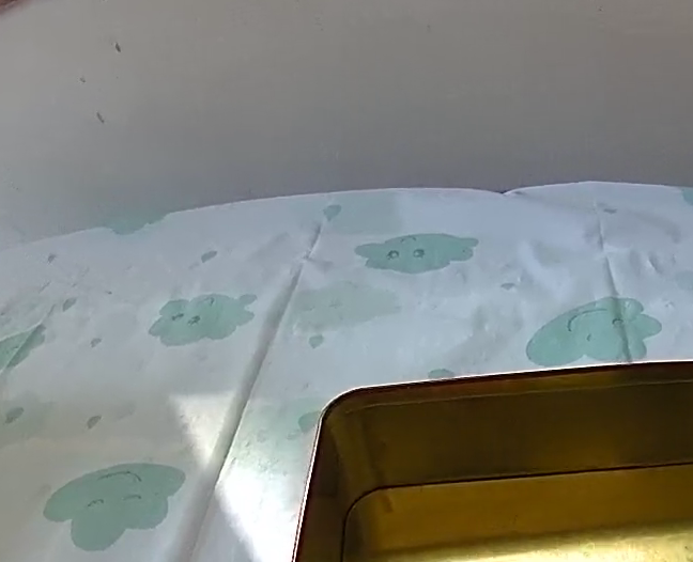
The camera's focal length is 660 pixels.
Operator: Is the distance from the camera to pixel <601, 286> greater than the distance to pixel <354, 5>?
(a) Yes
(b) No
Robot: (b) No
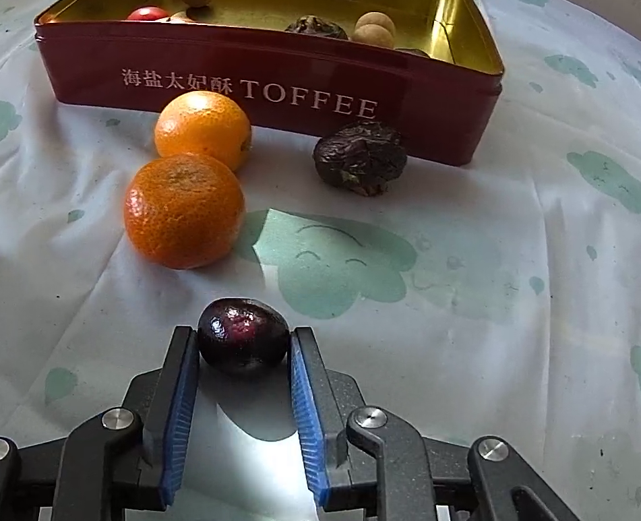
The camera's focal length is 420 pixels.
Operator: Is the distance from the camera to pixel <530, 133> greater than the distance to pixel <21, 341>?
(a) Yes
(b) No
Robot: (a) Yes
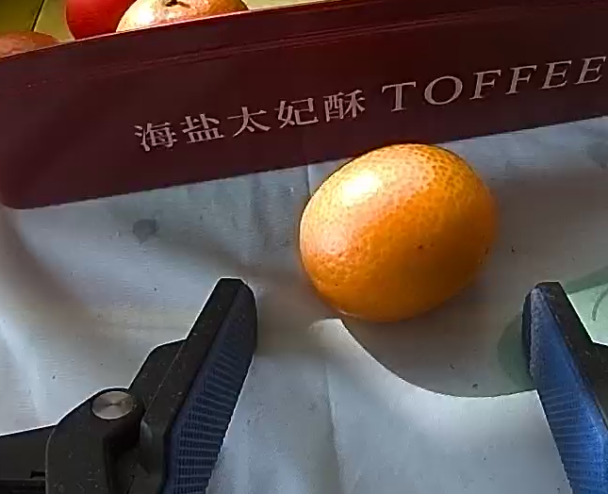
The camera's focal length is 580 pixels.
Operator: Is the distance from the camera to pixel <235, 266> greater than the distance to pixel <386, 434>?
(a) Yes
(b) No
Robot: (a) Yes
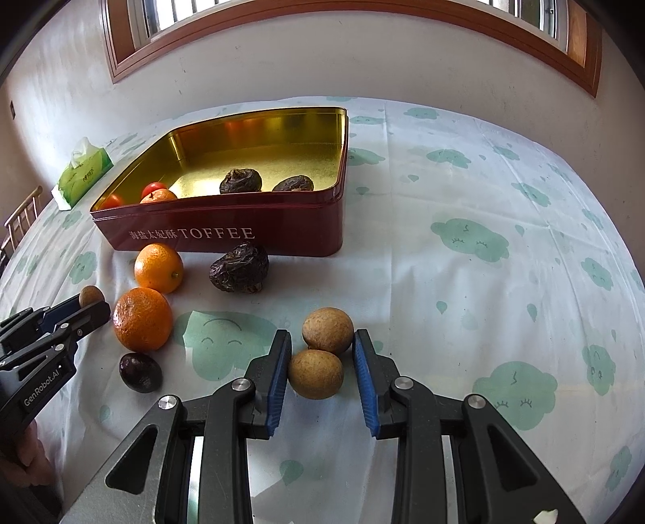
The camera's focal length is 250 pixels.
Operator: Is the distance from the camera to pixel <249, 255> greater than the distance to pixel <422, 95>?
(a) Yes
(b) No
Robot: (b) No
